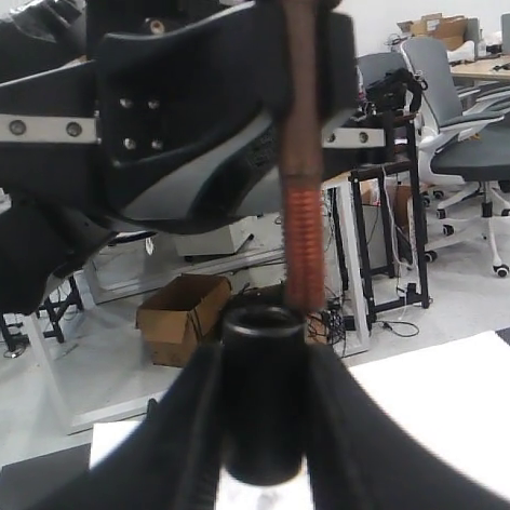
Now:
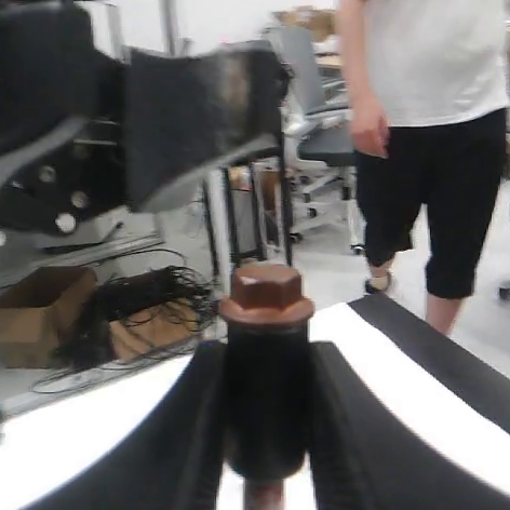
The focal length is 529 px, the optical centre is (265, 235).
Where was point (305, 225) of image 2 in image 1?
[440, 242]
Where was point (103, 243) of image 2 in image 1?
[236, 254]
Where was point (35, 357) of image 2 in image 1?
[178, 356]
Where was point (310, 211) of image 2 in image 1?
[446, 228]
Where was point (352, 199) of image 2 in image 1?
[494, 216]
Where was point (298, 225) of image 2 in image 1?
[433, 242]
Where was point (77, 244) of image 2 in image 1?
[212, 254]
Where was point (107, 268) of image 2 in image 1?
[240, 278]
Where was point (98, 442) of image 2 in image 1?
hidden
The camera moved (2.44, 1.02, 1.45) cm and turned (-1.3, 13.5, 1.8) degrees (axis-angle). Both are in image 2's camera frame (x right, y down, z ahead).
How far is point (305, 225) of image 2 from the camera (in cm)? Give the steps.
In image 1: (440, 242)
Lens distortion: small
Without the rotation = (440, 242) rotated by (1.3, -13.5, -1.8) degrees = (309, 227)
Shift in x = 309 - 305 = 4 px, too small to triangulate
Depth by eye ≈ 292.4 cm
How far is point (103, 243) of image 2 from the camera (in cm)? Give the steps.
In image 1: (236, 254)
Lens distortion: small
Without the rotation = (236, 254) rotated by (1.3, -13.5, -1.8) degrees = (107, 245)
Shift in x = 107 - 103 = 4 px, too small to triangulate
Depth by eye ≈ 310.8 cm
